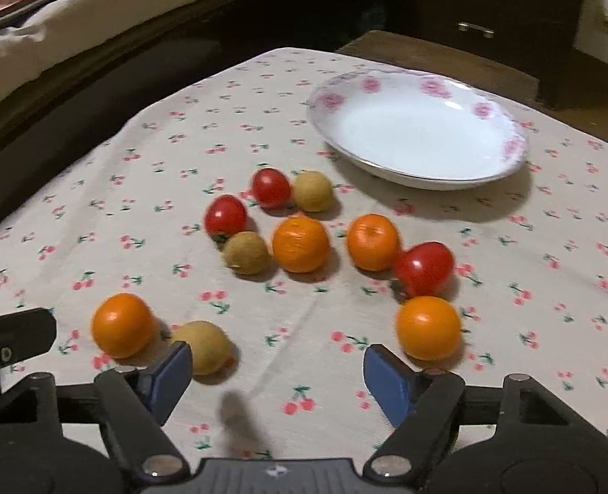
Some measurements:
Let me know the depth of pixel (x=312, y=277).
Estimated at 23.4 cm.
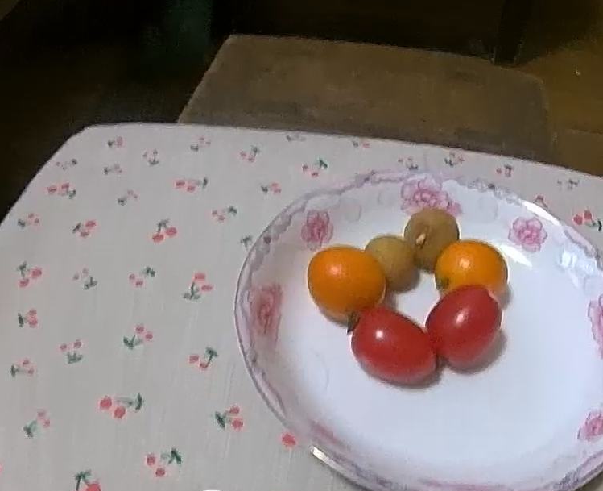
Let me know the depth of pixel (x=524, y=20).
Estimated at 98.2 cm.
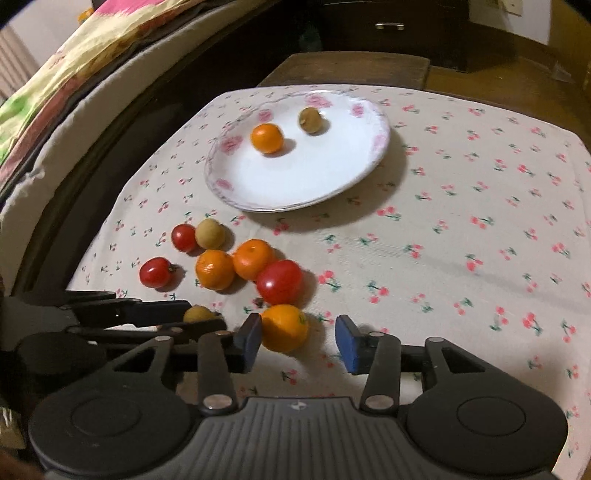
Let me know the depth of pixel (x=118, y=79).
Estimated at 29.7 cm.
